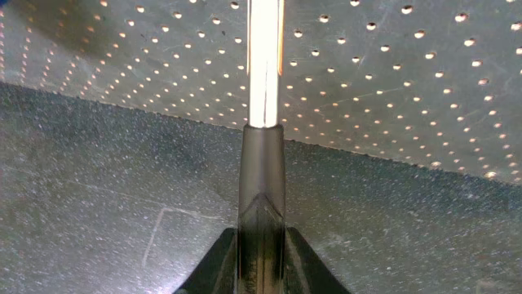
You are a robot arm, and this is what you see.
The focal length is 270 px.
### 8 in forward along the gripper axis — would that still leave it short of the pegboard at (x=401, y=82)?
No

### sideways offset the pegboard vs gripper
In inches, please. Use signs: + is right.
3.6

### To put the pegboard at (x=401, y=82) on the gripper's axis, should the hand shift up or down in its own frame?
up

